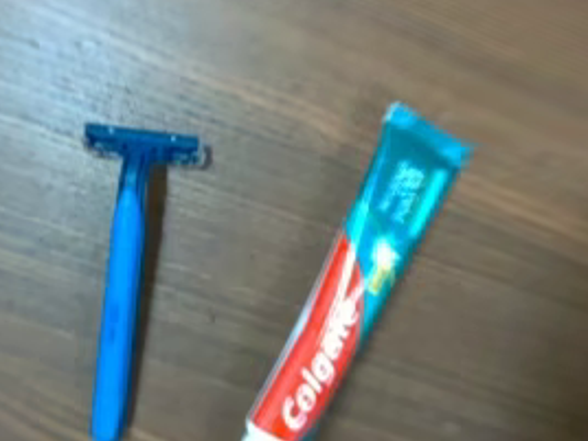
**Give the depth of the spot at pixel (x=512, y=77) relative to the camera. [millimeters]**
261

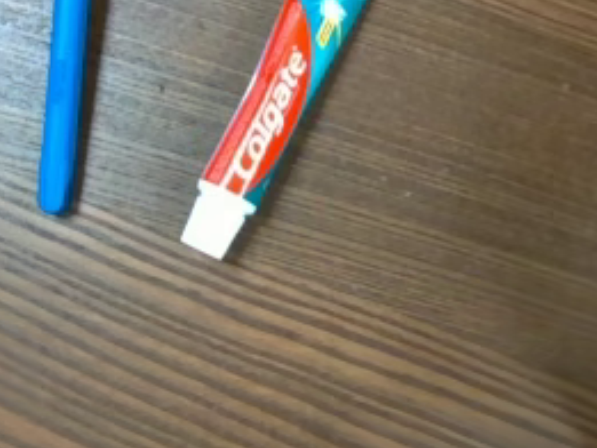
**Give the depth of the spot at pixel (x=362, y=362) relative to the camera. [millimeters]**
272

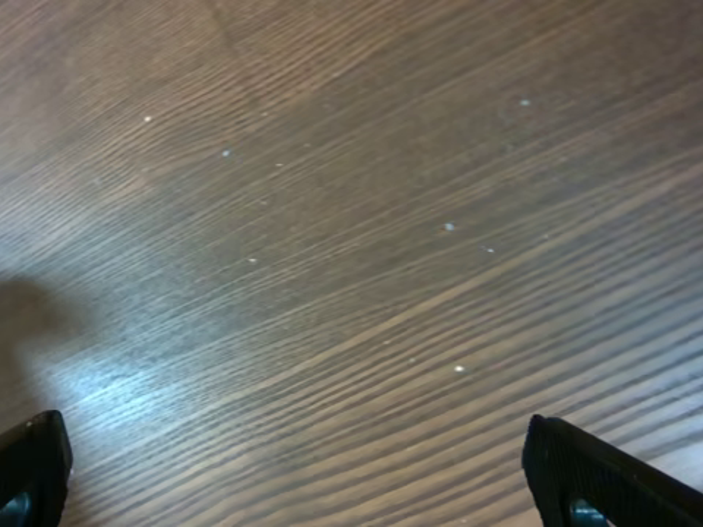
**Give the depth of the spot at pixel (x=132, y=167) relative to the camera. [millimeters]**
252

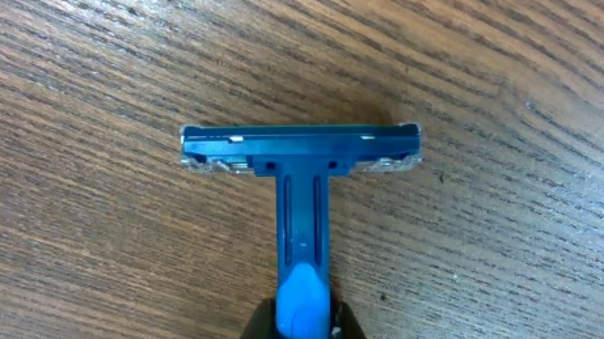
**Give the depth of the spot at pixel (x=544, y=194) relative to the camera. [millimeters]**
88

